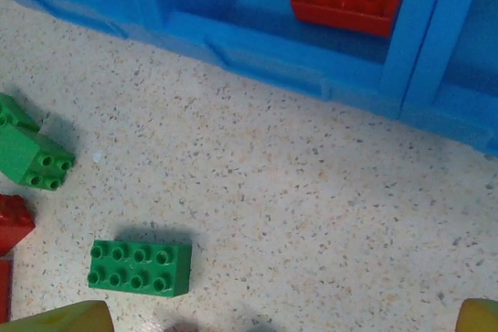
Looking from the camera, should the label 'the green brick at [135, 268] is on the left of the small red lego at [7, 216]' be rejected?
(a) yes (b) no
(a) yes
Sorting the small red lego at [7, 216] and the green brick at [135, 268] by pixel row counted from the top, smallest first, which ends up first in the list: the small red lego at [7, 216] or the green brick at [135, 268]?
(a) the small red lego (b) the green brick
(a) the small red lego
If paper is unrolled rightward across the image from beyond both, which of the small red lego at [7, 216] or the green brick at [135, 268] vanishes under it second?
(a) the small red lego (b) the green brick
(b) the green brick
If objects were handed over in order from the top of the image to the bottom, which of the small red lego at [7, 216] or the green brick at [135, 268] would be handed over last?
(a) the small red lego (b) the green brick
(b) the green brick
